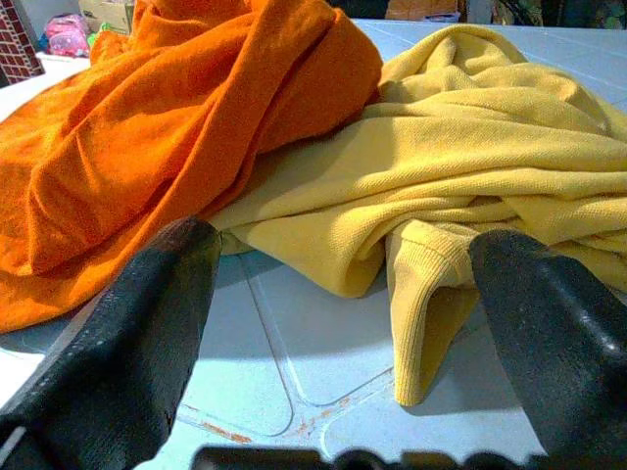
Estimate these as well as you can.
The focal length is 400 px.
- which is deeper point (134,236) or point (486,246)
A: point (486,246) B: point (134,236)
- B
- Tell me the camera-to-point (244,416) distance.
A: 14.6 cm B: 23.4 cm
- A
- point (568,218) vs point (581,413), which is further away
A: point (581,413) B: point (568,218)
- B
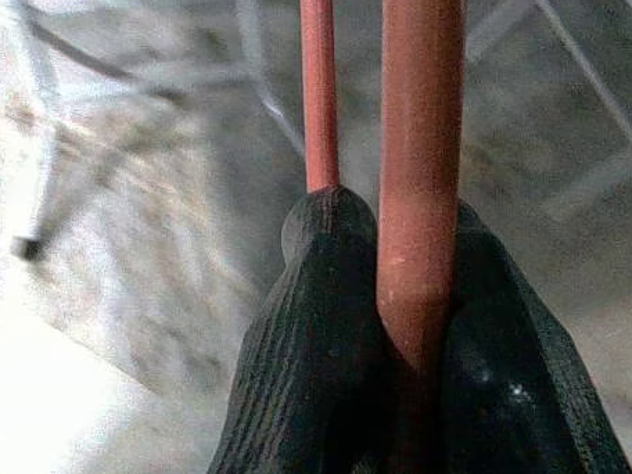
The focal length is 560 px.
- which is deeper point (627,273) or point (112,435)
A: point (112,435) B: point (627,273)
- B
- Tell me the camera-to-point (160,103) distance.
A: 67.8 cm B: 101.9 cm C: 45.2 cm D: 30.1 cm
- B
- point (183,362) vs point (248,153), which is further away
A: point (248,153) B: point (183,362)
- A
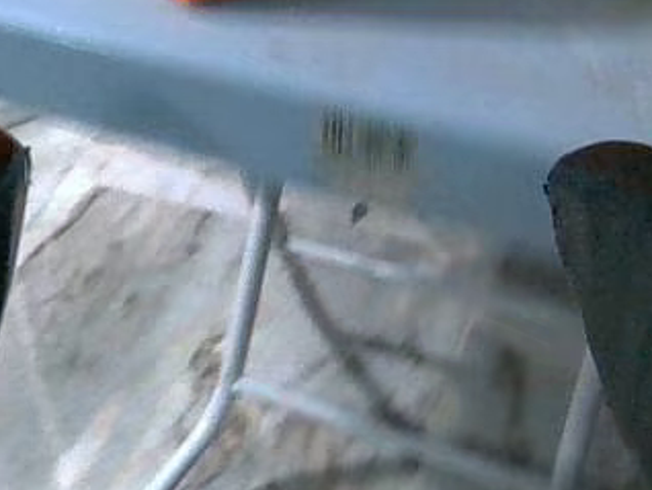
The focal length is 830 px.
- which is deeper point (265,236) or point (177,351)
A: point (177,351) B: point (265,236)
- A
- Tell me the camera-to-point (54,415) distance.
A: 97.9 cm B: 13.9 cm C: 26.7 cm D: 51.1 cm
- A
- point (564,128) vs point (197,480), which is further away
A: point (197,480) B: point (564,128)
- A
